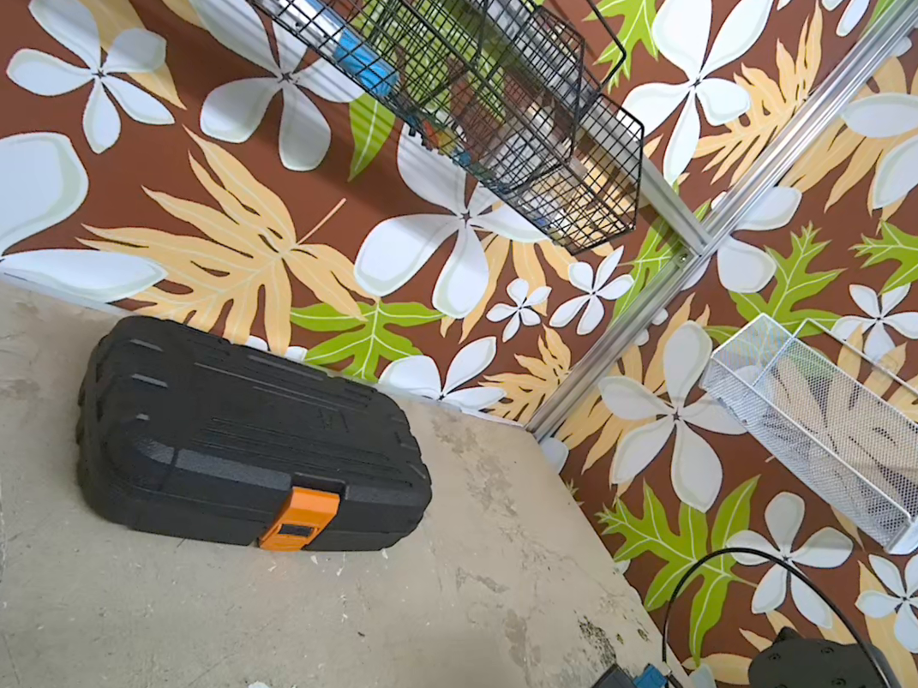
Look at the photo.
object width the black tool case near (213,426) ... 13.8 cm.
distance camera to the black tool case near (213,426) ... 35.8 cm.
